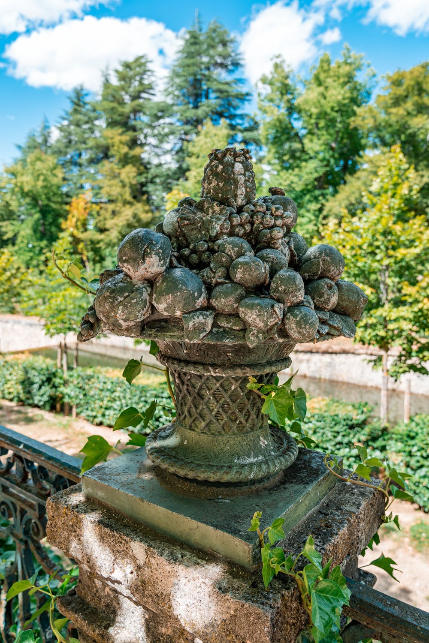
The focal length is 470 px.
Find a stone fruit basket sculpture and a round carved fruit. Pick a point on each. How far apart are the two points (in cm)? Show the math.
Stone fruit basket sculpture: pixel (225, 317), depth ≈ 99.5 cm
Round carved fruit: pixel (123, 301), depth ≈ 96.4 cm
Offset in the image plane ≈ 21.4 cm
Depth offset = 99.5 - 96.4 = 3.1 cm
Distance = √(offset in the image plane² + depth offset²) = √(21.4² + 3.1²) = 21.6 cm
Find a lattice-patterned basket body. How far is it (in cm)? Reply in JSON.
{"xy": [220, 422], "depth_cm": 115.1}
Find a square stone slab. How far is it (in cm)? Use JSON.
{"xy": [213, 512], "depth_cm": 103.4}
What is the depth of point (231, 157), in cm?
112.8
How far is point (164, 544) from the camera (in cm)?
102.4
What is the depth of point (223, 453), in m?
1.151
